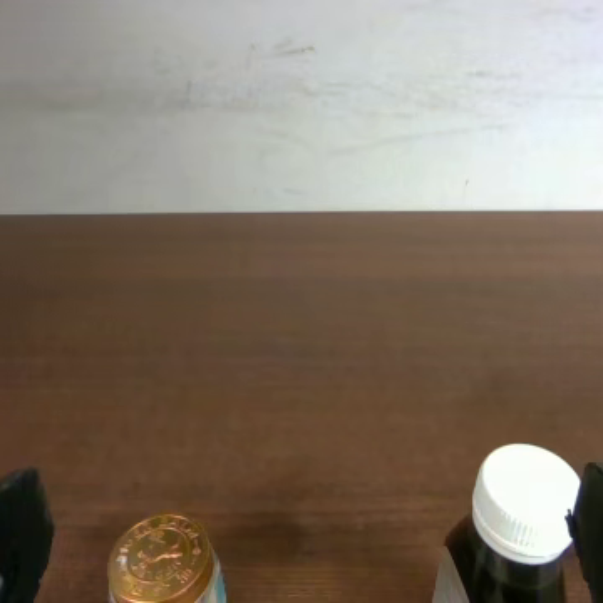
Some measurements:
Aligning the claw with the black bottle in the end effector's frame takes 5.6 cm right and 5.9 cm down.
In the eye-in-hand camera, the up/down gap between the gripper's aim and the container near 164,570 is 10.5 cm down.
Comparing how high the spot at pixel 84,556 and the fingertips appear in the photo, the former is lower.
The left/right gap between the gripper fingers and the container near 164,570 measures 5.6 cm left.
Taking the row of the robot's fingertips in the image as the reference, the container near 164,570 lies below it.
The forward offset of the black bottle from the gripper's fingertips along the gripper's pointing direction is 3.9 cm.
